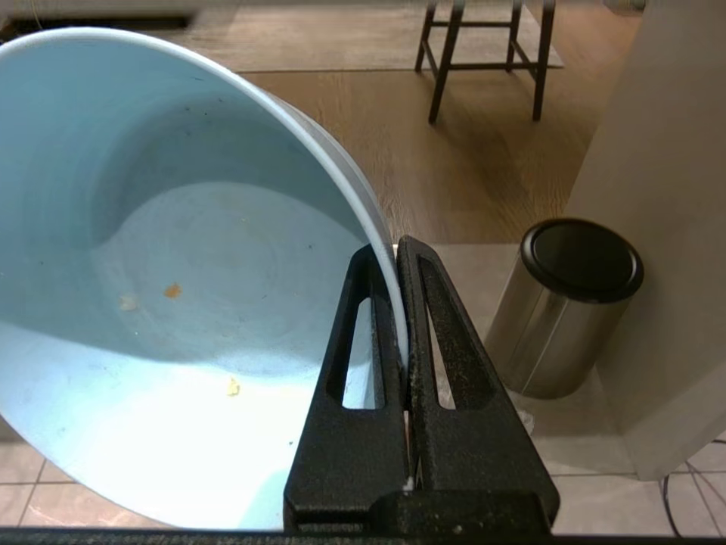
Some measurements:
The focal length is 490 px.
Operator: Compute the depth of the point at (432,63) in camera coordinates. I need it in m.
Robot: approximately 1.87 m
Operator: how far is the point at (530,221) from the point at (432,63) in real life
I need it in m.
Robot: approximately 0.82 m
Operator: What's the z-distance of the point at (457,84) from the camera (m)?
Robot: approximately 2.00 m
